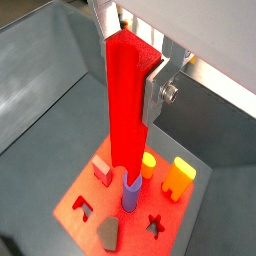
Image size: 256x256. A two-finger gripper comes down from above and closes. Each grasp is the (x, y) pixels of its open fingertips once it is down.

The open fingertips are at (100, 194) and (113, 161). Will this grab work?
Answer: Yes

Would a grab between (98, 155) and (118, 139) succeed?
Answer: No

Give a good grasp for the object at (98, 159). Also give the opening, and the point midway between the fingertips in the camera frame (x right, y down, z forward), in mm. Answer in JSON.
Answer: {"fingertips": [[102, 151], [102, 197]], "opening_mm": 83, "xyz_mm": [-51, 76, 351]}

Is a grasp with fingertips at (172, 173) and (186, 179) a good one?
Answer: No

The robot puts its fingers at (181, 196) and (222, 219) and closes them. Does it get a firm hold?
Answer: No

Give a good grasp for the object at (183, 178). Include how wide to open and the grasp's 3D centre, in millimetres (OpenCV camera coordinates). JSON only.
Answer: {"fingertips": [[161, 166], [197, 186]], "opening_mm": 72, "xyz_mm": [105, 70, 301]}

